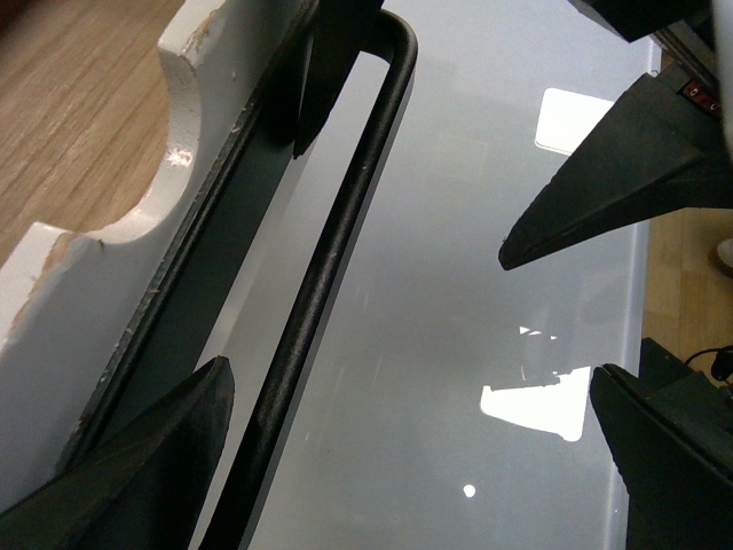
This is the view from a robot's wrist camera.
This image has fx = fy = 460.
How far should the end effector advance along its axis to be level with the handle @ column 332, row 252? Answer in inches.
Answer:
That'd be 0.5 inches.
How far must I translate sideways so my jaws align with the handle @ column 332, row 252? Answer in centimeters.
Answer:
Maybe 1.6 centimeters to the left.
